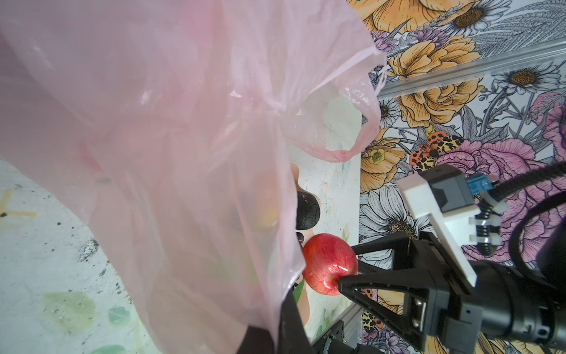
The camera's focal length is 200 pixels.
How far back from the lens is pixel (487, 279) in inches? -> About 6.8 inches.
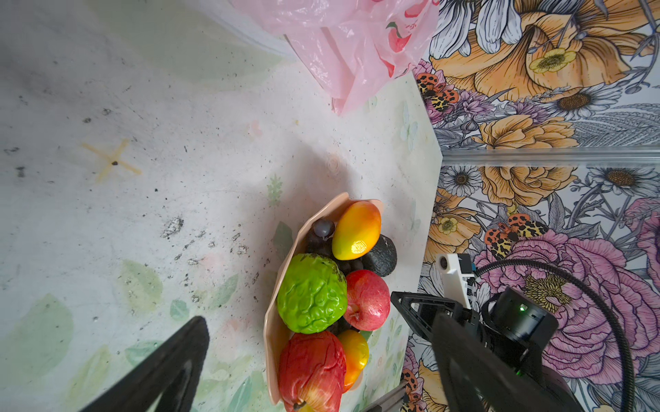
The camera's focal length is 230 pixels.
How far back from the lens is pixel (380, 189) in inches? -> About 18.3 inches.
